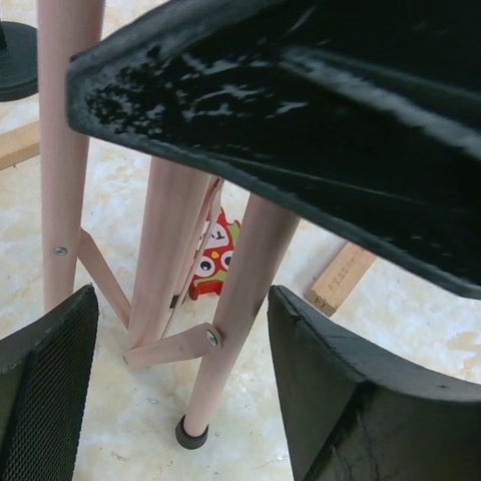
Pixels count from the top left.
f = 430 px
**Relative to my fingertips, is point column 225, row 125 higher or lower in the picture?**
Higher.

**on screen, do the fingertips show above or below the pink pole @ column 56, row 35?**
Below.

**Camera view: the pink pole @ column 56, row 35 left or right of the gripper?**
Left.

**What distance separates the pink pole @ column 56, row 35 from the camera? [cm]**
9.6 centimetres.

